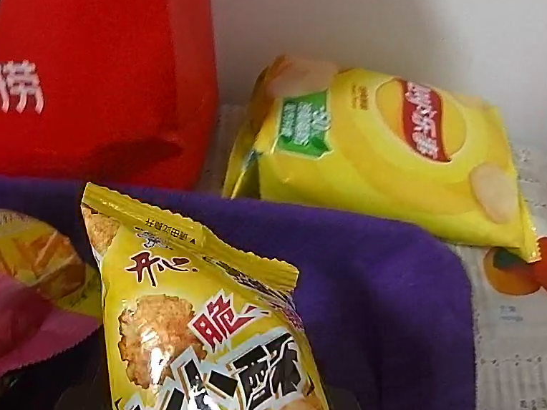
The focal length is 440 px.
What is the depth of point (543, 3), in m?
0.213
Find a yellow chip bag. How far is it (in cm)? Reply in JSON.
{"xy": [386, 153], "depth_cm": 21.6}
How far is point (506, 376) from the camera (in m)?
0.177
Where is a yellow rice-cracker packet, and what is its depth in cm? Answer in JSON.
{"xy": [215, 368], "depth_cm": 7.7}
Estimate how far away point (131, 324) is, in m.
0.086
